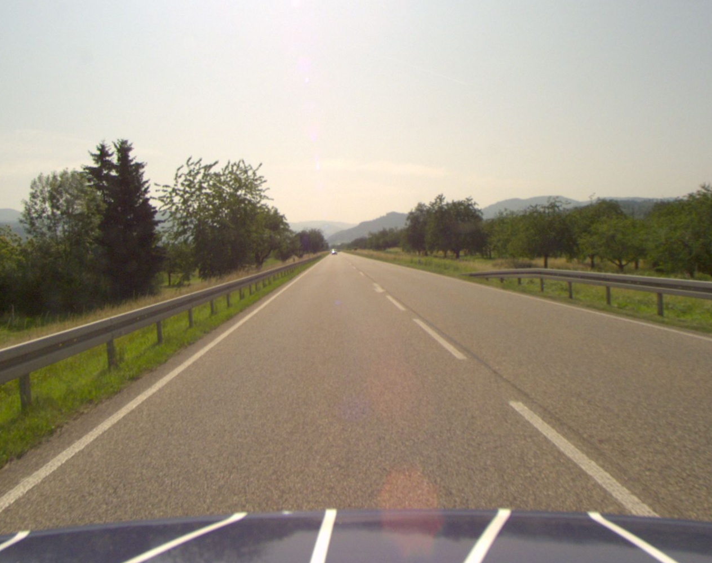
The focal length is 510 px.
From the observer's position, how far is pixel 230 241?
111 feet

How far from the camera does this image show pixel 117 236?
1763 inches

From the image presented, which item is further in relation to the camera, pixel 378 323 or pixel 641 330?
pixel 378 323

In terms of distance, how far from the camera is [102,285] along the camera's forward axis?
40.0m

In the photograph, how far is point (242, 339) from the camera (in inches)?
394

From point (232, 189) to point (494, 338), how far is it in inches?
1218

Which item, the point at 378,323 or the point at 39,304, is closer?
the point at 378,323

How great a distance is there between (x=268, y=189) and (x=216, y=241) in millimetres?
7763

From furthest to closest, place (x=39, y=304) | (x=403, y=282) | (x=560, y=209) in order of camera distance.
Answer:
(x=560, y=209) → (x=39, y=304) → (x=403, y=282)

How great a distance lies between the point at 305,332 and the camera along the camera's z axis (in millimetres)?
10689

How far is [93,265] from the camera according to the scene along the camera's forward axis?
38.9 m

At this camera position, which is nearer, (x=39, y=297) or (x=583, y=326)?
(x=583, y=326)

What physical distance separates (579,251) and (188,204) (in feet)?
139

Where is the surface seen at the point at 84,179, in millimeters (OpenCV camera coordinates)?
(-21676, -8109, 39227)

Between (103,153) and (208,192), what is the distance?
844 inches

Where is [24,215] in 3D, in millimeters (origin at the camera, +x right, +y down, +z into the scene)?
(-25864, -5100, 38251)

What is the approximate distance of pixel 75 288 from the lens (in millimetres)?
36627

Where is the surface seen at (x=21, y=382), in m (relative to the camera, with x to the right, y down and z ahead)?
(-3.28, 0.98, 4.88)

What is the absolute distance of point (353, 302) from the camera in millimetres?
16354

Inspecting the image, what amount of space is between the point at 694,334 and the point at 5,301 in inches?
1625

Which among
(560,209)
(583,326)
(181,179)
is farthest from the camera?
(560,209)

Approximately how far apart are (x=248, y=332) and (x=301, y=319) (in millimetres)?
1969

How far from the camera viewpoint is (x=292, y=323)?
1197 centimetres
